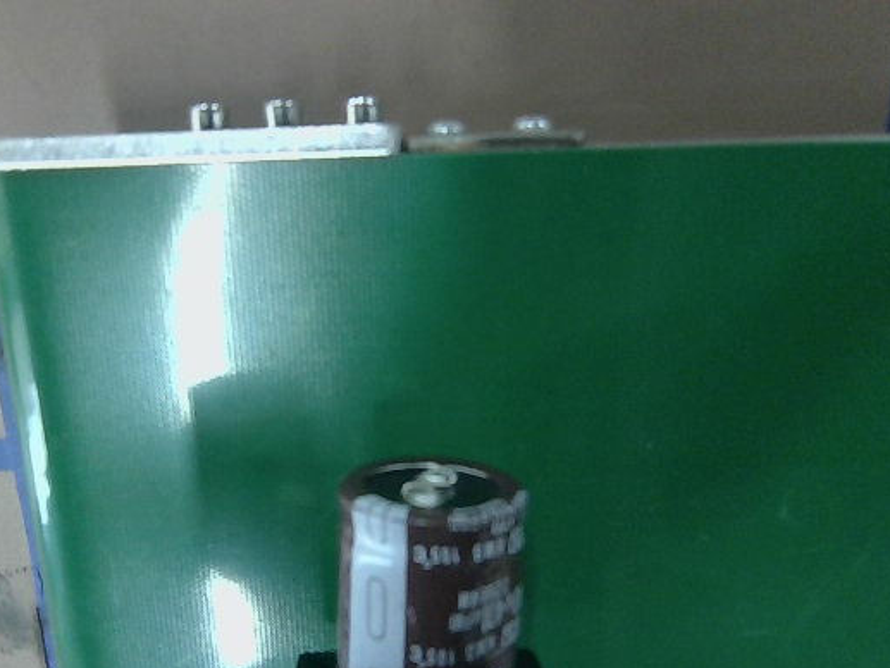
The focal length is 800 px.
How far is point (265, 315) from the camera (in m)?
0.156
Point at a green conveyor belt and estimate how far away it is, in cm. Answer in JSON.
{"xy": [622, 343], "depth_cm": 15.8}
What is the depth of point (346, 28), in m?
0.200
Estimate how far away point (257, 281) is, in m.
0.153
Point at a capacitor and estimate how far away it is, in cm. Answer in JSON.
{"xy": [432, 629], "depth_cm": 12.1}
